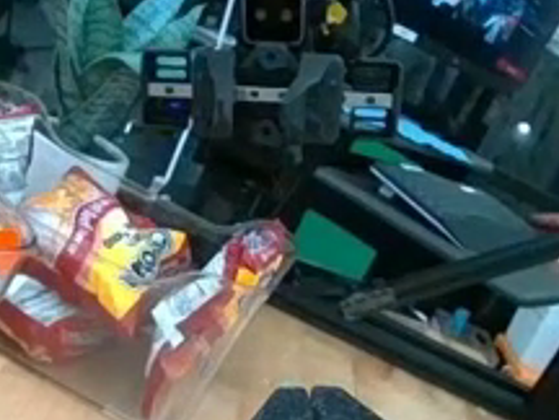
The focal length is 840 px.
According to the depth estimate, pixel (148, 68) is 24.6 in from the camera.
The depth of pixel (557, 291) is 41.5 in.
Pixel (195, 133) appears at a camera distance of 24.1 in.
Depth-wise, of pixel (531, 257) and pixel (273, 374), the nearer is pixel (273, 374).
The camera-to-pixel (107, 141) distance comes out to 28.5 in.
